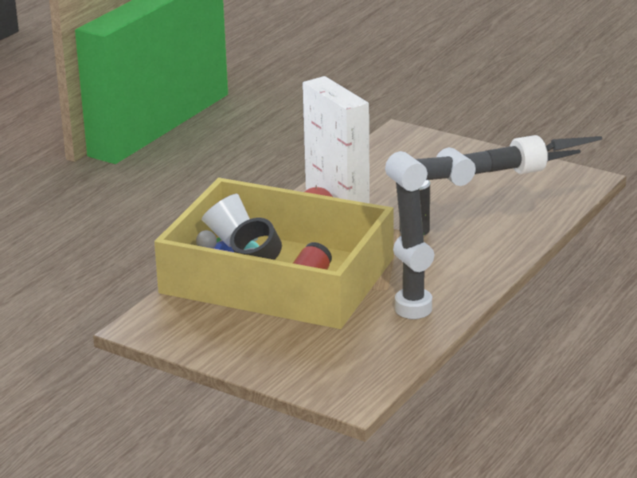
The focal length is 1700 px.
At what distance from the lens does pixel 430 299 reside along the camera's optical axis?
3345 mm

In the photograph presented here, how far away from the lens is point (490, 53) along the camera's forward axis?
21.089ft

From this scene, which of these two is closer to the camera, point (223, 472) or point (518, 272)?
point (518, 272)

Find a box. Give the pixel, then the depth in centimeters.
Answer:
(336,140), 363.5 centimeters

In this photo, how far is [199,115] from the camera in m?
5.993

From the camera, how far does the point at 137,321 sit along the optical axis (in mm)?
3359

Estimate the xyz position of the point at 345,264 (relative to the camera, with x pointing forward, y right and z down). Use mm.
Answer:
(3295, 53, 50)

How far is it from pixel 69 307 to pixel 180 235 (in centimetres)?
146.8

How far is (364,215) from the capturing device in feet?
11.548

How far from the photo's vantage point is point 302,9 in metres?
6.869

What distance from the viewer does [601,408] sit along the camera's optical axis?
171.85 inches

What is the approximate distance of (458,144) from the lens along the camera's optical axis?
402.9cm

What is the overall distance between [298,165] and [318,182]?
187.9 cm

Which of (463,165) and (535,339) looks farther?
(535,339)

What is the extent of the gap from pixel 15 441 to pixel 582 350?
1.532 metres

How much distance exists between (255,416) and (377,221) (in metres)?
1.081

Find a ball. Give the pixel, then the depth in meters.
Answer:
[206, 240], 3.452 meters

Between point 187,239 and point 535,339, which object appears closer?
point 187,239

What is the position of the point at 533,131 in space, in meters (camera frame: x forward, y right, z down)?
(5.819, 0.739, -0.367)
